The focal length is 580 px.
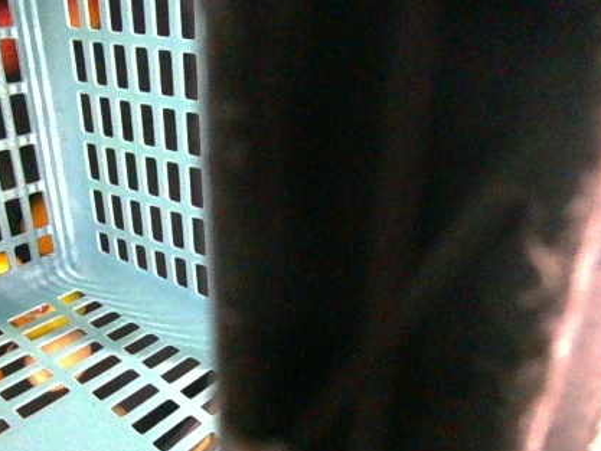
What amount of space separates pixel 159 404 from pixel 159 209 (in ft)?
0.33

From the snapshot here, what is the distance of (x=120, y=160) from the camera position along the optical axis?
30.7cm

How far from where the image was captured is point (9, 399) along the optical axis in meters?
0.26

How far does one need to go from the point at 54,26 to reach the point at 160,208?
4.10 inches

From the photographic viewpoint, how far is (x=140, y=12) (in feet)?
0.90

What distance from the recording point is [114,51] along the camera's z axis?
0.940 feet

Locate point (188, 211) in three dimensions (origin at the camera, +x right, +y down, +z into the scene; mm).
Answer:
(-58, -7, 300)

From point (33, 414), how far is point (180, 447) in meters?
0.07

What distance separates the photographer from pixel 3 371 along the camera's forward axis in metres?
0.28

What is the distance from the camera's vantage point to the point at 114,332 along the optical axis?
1.013ft

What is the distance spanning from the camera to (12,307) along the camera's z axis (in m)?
0.32

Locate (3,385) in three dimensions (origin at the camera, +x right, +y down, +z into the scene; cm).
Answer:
(-14.0, 7.6, 27.1)

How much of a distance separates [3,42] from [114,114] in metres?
0.06

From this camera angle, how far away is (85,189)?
12.83 inches

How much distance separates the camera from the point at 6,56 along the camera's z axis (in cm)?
29.9

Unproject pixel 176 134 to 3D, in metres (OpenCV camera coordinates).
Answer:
(-0.061, -0.045, 0.290)

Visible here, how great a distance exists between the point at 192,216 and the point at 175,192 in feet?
0.06

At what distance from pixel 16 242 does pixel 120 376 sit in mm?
110
